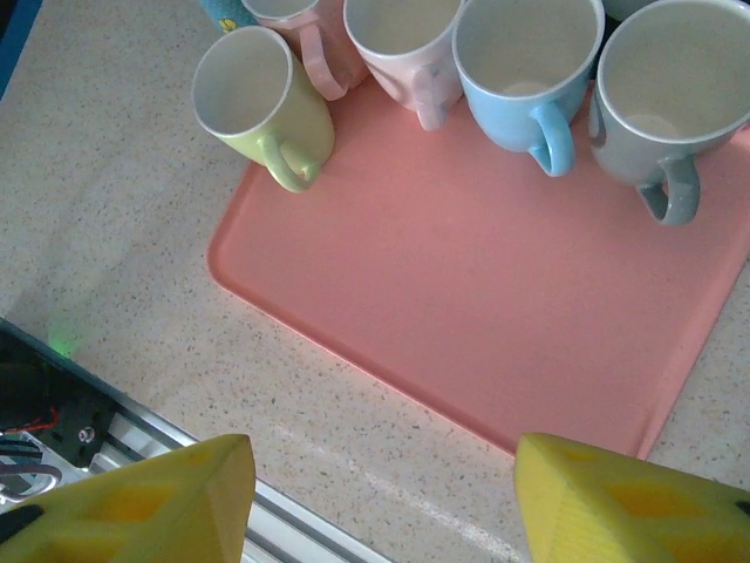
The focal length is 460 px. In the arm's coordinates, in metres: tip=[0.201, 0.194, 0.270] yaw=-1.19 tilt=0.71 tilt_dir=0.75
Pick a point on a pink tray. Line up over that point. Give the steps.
Pink tray: at (524, 302)
Going straight down, the gripper lands at: (488, 396)
Gap right in the image: about 0.029 m
Gap up in the image: about 0.068 m
Image right, in the arm's axes = (cos(yaw), sin(yaw)) = (cos(-1.19), sin(-1.19)) = (0.372, -0.928)
Image up, in the arm's axes = (-sin(yaw), cos(yaw)) = (0.928, 0.372)
Move = gap right * image right + gap up * image up = 0.029 * (0.372, -0.928) + 0.068 * (0.928, 0.372) = (0.074, -0.002) m
Target = tip + move = (0.201, 0.194) + (0.074, -0.002) = (0.275, 0.192) m
Length of the move = sqrt(0.074^2 + (-0.002)^2) = 0.074 m
Lined up to begin with (within 0.02 m)? 0.074 >= 0.02, so no
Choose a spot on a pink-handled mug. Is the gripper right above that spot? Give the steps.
Pink-handled mug: at (311, 24)
Going straight down, the gripper lands at: (488, 396)
Gap right in the image: about -0.093 m
Gap up in the image: about 0.247 m
Image right, in the arm's axes = (cos(yaw), sin(yaw)) = (cos(-1.19), sin(-1.19)) = (0.372, -0.928)
Image up, in the arm's axes = (-sin(yaw), cos(yaw)) = (0.928, 0.372)
Move = gap right * image right + gap up * image up = -0.093 * (0.372, -0.928) + 0.247 * (0.928, 0.372) = (0.195, 0.178) m
Target = tip + move = (0.201, 0.194) + (0.195, 0.178) = (0.396, 0.372) m
Length of the move = sqrt(0.195^2 + 0.178^2) = 0.264 m
Lined up (within 0.02 m)? 0.264 >= 0.02, so no
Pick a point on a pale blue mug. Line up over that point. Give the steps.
Pale blue mug: at (524, 53)
Going straight down, the gripper lands at: (488, 396)
Gap right in the image: about 0.041 m
Gap up in the image: about 0.210 m
Image right, in the arm's axes = (cos(yaw), sin(yaw)) = (cos(-1.19), sin(-1.19)) = (0.372, -0.928)
Image up, in the arm's axes = (-sin(yaw), cos(yaw)) = (0.928, 0.372)
Move = gap right * image right + gap up * image up = 0.041 * (0.372, -0.928) + 0.210 * (0.928, 0.372) = (0.210, 0.040) m
Target = tip + move = (0.201, 0.194) + (0.210, 0.040) = (0.411, 0.234) m
Length of the move = sqrt(0.210^2 + 0.040^2) = 0.214 m
Lined up to begin with (within 0.02 m)? 0.214 >= 0.02, so no
